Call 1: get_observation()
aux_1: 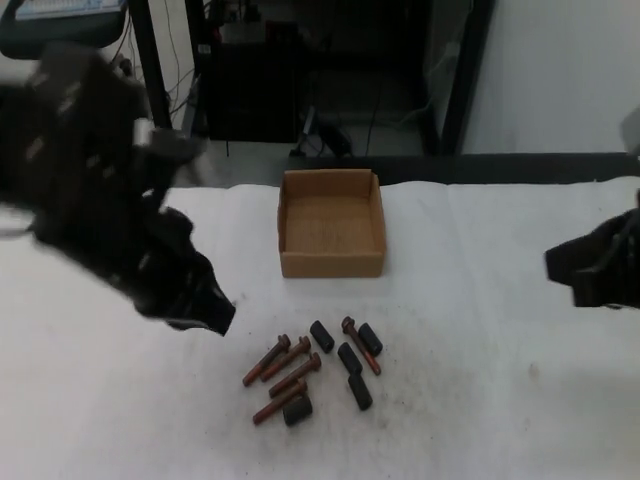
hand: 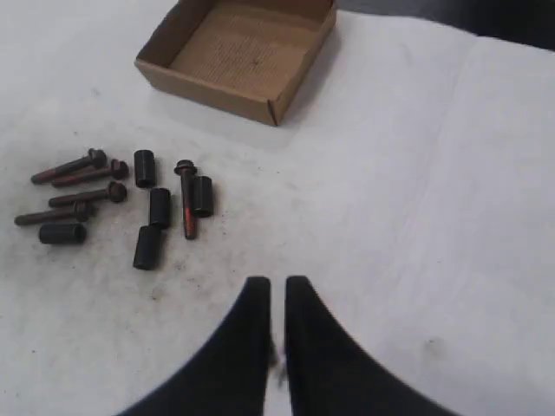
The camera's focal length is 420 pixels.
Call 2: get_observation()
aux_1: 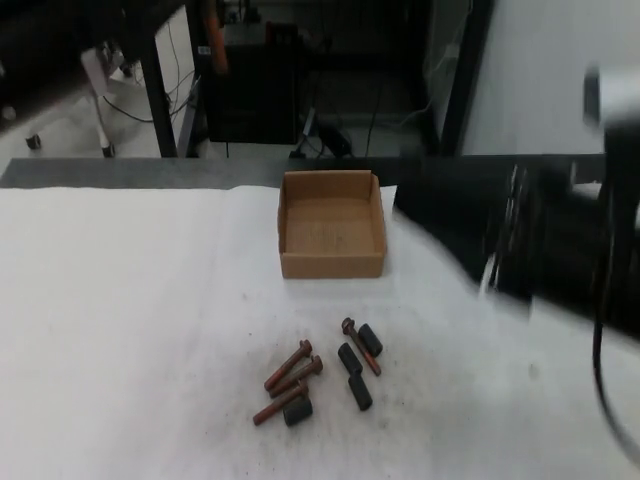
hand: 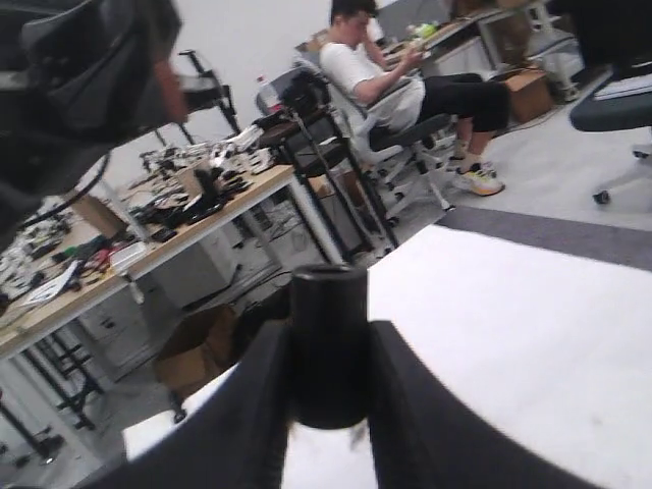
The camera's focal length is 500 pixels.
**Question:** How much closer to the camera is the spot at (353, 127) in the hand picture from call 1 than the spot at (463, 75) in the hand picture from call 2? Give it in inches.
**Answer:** 96.0 in

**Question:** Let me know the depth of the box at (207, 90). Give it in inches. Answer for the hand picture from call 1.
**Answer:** 15.8 in

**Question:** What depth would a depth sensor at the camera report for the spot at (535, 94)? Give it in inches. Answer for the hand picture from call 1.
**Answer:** 14.7 in

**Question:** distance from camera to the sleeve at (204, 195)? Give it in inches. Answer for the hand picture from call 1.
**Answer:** 14.4 in

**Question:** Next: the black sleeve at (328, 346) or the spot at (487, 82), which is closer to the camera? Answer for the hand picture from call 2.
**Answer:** the black sleeve at (328, 346)

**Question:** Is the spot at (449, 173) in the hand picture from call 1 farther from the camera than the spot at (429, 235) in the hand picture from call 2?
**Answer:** nope

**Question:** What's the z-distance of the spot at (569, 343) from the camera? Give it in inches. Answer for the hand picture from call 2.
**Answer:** 19.6 in

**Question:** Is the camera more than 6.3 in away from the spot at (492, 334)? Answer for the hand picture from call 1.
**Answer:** yep

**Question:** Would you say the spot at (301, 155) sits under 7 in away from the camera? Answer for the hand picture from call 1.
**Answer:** nope

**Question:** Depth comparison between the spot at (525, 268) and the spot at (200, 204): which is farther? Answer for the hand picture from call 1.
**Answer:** the spot at (200, 204)

